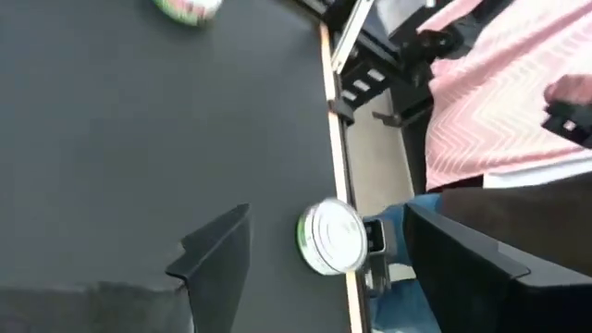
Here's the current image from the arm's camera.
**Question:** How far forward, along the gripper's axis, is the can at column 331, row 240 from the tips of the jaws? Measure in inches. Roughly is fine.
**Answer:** 7 in.

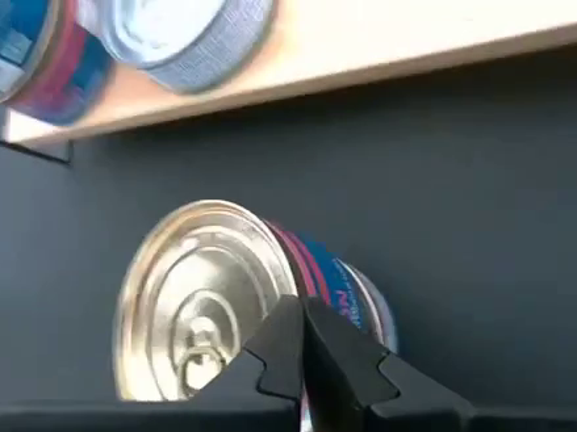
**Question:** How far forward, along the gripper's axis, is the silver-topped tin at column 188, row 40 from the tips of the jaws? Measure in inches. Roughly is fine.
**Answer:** 4 in.

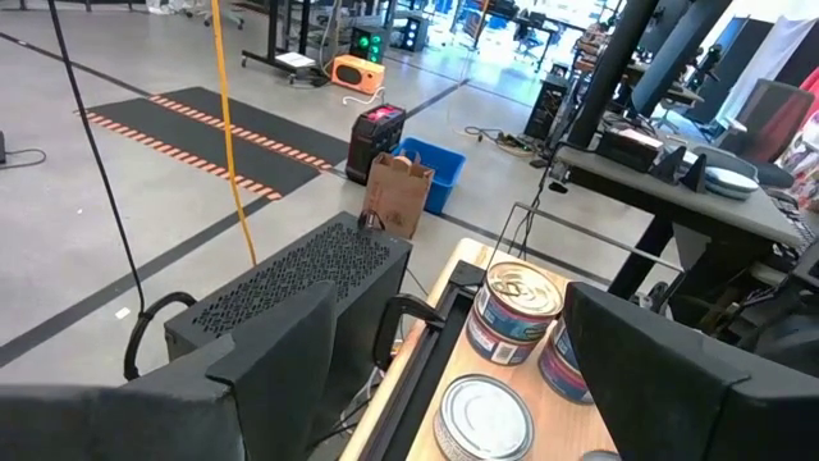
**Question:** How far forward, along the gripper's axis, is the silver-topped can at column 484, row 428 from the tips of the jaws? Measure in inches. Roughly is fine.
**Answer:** 7 in.

